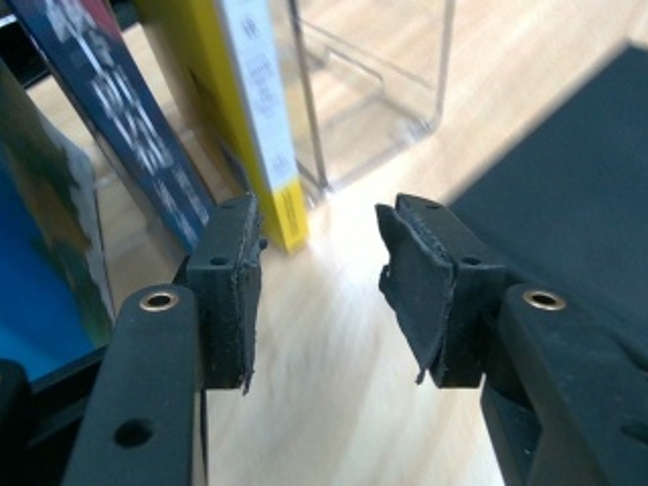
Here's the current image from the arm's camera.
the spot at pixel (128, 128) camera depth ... 0.109 m
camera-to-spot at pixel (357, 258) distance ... 0.202 m
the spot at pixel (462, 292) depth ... 0.079 m
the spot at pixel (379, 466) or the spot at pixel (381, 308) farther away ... The spot at pixel (381, 308)
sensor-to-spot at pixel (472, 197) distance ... 0.167 m
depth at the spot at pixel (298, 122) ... 0.190 m
